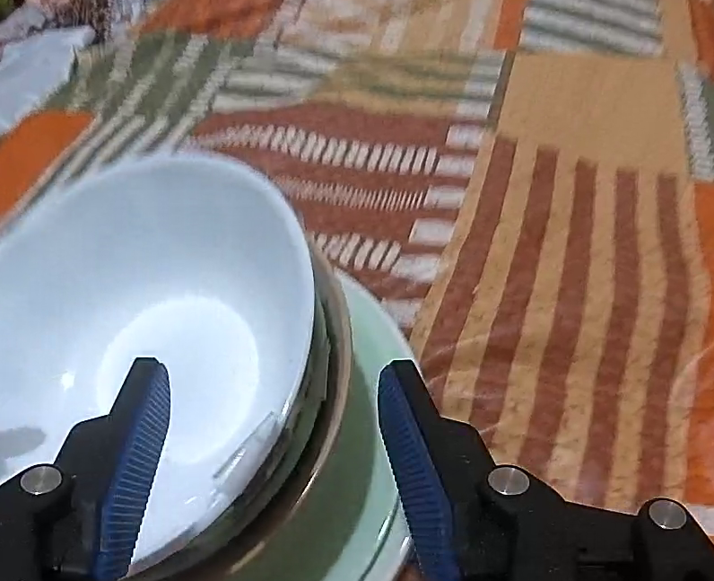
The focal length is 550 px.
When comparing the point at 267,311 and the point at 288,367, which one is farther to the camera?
the point at 267,311

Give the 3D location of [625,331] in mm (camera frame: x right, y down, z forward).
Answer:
(111, 19, 208)

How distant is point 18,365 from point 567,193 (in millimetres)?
258

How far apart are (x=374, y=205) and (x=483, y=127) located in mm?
82

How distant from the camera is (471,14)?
0.41m

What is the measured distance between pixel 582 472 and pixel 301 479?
0.11m

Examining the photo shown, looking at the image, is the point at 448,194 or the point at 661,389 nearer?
the point at 661,389

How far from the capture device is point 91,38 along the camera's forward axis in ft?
2.80

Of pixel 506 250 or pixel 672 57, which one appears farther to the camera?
pixel 672 57

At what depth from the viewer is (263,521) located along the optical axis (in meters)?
0.12

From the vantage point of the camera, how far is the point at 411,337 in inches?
8.63

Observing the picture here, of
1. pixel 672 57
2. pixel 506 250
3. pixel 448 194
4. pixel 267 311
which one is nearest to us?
pixel 267 311

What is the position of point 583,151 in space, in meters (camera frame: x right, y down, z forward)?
(0.128, -0.074, 0.285)

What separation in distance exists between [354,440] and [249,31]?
15.10 inches

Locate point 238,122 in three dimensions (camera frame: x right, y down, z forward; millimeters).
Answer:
(-76, -109, 343)

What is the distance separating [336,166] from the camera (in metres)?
0.30

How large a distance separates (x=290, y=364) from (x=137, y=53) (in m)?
0.43

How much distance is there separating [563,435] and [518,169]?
0.474 feet

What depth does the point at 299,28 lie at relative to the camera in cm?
42.7

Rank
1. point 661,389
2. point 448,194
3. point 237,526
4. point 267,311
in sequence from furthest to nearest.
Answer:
point 448,194
point 661,389
point 267,311
point 237,526

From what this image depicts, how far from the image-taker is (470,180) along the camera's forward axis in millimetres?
274

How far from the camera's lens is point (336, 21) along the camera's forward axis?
1.394 ft

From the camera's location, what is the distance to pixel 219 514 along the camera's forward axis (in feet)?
0.35
